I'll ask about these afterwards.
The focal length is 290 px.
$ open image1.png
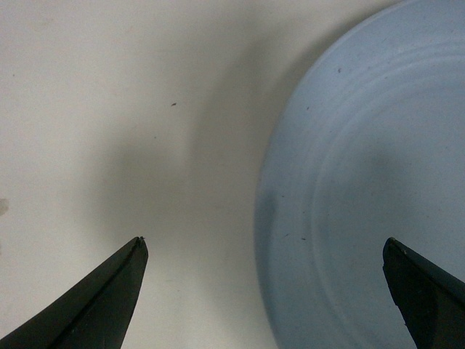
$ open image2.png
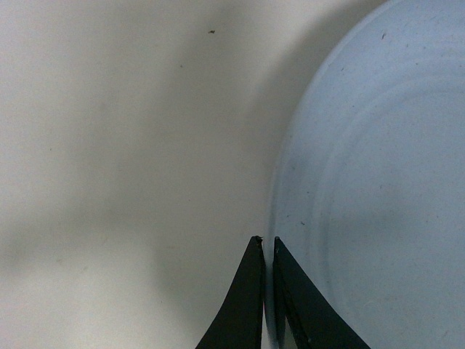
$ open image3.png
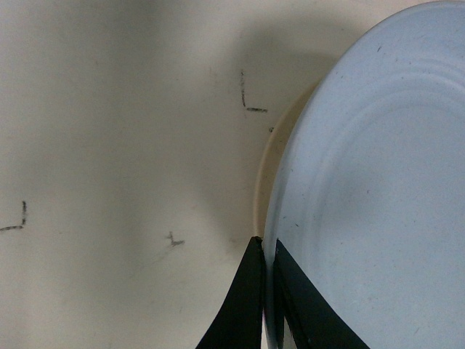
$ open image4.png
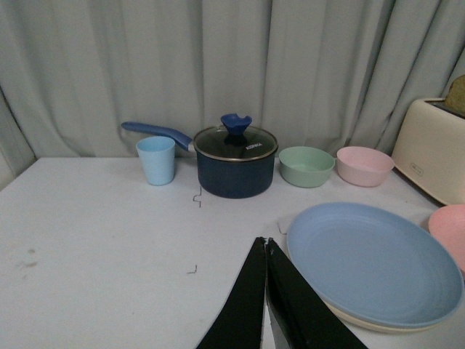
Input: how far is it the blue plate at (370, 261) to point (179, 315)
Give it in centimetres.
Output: ~27.6 centimeters.
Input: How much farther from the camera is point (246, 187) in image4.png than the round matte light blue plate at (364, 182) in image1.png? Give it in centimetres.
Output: 41.2 centimeters.
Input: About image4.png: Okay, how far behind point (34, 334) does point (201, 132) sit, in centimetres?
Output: ~27.1 centimeters.
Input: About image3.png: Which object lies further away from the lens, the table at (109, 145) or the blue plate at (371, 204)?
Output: The table.
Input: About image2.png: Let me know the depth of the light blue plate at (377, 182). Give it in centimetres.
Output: ~12.4 centimeters.
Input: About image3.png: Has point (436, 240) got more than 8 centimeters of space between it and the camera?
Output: Yes.
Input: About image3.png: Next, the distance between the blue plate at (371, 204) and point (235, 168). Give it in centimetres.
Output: ~9.3 centimeters.
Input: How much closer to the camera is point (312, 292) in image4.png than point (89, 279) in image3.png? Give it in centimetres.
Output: 9.0 centimeters.
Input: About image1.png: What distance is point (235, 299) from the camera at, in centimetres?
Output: ~13.7 centimeters.
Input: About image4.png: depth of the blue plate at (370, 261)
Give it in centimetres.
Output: ~41.8 centimeters.
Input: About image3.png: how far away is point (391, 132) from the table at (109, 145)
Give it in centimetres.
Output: ~15.3 centimeters.
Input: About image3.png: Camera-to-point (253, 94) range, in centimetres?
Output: ~20.8 centimeters.
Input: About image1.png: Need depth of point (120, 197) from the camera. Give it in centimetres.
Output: ~14.6 centimeters.
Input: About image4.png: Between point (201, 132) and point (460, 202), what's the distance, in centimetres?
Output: ~50.4 centimeters.
